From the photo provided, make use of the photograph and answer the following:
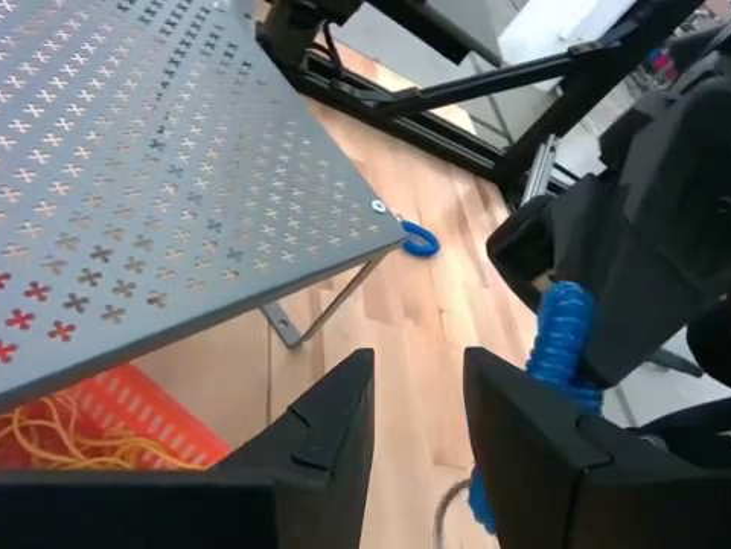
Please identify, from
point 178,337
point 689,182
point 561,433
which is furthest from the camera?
point 178,337

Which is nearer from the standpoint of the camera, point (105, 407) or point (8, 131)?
point (8, 131)

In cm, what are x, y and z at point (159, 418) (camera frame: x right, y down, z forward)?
(-9.9, 6.9, 23.8)

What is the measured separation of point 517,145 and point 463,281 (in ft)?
0.84

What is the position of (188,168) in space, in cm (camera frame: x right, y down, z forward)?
(-7.6, -4.6, 21.5)

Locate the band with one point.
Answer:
(556, 336)

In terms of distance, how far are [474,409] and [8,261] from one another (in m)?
0.14

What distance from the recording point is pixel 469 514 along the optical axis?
353 millimetres

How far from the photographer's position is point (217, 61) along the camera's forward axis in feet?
0.89

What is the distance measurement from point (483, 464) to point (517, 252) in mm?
141

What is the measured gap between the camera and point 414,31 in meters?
0.84

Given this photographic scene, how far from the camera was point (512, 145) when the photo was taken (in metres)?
0.67

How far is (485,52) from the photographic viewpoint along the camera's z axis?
863 millimetres

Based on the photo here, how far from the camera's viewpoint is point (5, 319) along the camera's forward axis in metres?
0.14

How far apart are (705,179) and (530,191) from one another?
0.56 metres

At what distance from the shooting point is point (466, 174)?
672mm

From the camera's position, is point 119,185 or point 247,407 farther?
point 247,407

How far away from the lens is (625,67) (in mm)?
572
